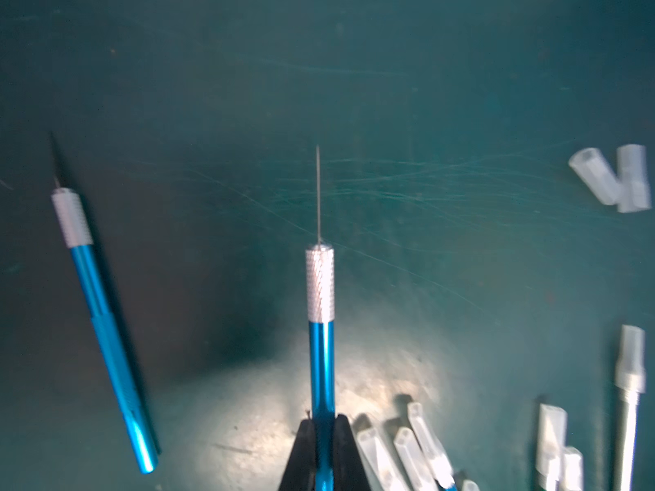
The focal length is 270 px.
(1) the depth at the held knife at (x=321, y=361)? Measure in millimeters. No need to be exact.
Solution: The held knife at (x=321, y=361) sits about 84 mm away.
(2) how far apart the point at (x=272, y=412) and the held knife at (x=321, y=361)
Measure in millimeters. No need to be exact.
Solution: About 67 mm apart.
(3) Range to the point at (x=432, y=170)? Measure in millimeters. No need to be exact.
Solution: Roughly 150 mm.
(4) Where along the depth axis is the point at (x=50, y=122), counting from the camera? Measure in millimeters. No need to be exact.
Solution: About 108 mm from the camera.
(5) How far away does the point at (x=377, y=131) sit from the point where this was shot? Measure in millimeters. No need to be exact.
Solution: The camera is 142 mm from the point at (x=377, y=131).
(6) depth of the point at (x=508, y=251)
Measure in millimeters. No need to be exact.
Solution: Its depth is about 163 mm.
